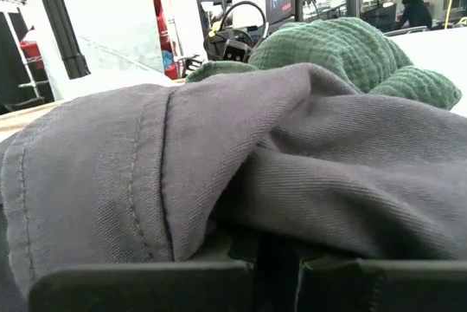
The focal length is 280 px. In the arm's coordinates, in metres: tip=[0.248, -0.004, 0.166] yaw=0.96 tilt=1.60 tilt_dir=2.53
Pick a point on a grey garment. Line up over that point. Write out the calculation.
Grey garment: pixel (363, 173)
Where the gripper would land: (258, 204)
Gap right in the image ≈ 0.027 m
Gap up in the image ≈ -0.033 m, after correcting for the viewing angle (in raw pixels, the point is above the landing spot)
Image right, in the arm's axes = (cos(yaw), sin(yaw)) = (cos(0.96), sin(0.96)) = (0.574, 0.819)
Image up, in the arm's axes = (-sin(yaw), cos(yaw)) = (-0.819, 0.574)
Move = gap right × image right + gap up × image up = 0.027 × (0.574, 0.819) + (-0.033) × (-0.819, 0.574) = (0.043, 0.003) m
Goal = tip + move = (0.248, -0.004) + (0.043, 0.003) = (0.291, -0.001) m
Distance to move = √(0.043² + 0.003²) = 0.043 m
Lined up already (within 0.02 m)? 0.043 ≥ 0.02, so no
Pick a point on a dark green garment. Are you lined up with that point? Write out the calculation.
Dark green garment: pixel (342, 44)
Where the gripper would land: (258, 204)
Gap right in the image ≈ 0.079 m
Gap up in the image ≈ 0.119 m
Image right, in the arm's axes = (cos(yaw), sin(yaw)) = (cos(0.96), sin(0.96)) = (0.574, 0.819)
Image up, in the arm's axes = (-sin(yaw), cos(yaw)) = (-0.819, 0.574)
Move = gap right × image right + gap up × image up = 0.079 × (0.574, 0.819) + 0.119 × (-0.819, 0.574) = (-0.052, 0.133) m
Goal = tip + move = (0.248, -0.004) + (-0.052, 0.133) = (0.196, 0.129) m
Distance to move = √((-0.052)² + 0.133²) = 0.143 m
Lined up (within 0.02 m)? 0.143 ≥ 0.02, so no
